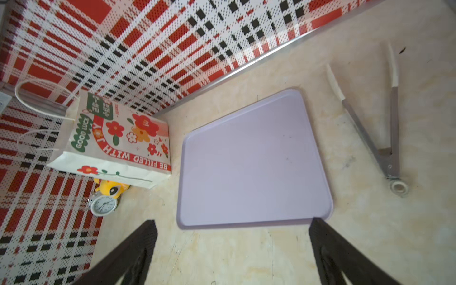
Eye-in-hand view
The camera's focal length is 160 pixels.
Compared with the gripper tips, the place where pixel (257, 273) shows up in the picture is lower.
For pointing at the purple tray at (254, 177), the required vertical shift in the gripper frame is down.
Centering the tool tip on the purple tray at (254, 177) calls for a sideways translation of 2 in to the right.
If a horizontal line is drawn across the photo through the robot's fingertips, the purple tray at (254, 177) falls above it.
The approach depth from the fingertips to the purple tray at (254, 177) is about 9 in.
